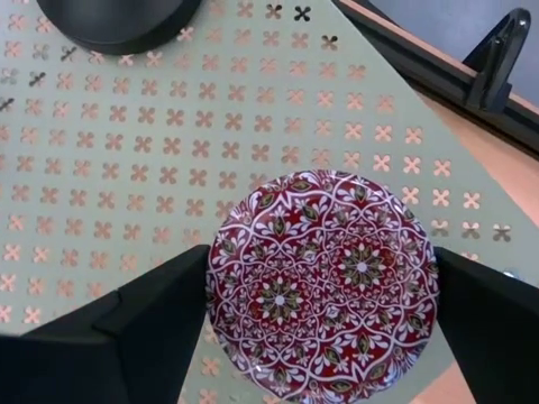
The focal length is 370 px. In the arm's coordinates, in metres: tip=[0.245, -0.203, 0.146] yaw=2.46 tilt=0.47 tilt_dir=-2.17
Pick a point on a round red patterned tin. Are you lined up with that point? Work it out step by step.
Round red patterned tin: pixel (321, 279)
Going straight down, the gripper lands at: (323, 261)
Error right in the picture ≈ -0.002 m
Error up in the picture ≈ -0.003 m
Picture right, in the arm's axes = (cos(yaw), sin(yaw)) = (cos(2.46), sin(2.46)) = (-0.777, 0.630)
Picture up, in the arm's axes = (-sin(yaw), cos(yaw)) = (-0.630, -0.777)
Move = error right × picture right + error up × picture up = -0.002 × (-0.777, 0.630) + (-0.003) × (-0.630, -0.777) = (0.003, 0.001) m
New position = tip + move = (0.245, -0.203) + (0.003, 0.001) = (0.248, -0.202) m
Length of the move = √(0.003² + 0.001²) = 0.003 m
Lined up (within 0.02 m)? 0.003 < 0.02, so yes
